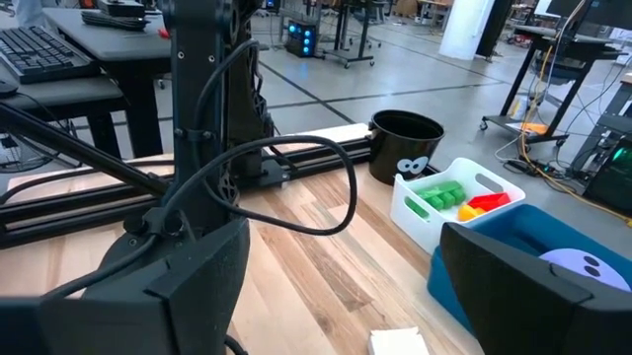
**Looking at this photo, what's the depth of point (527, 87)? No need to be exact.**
373 centimetres

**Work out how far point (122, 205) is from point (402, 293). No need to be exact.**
43 centimetres

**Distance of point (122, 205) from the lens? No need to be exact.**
49 centimetres

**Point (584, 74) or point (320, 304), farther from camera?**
point (584, 74)

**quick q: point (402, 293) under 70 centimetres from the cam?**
yes

